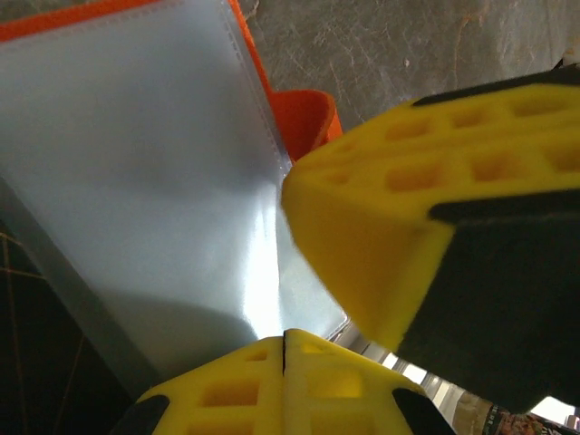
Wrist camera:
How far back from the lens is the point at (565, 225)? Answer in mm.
45 millimeters
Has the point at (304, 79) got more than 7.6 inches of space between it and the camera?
no
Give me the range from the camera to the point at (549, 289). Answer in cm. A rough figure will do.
5 centimeters
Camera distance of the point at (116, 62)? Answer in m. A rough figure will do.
0.06 meters
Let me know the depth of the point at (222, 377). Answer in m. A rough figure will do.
0.07 meters
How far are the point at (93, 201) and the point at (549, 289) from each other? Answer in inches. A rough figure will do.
3 inches
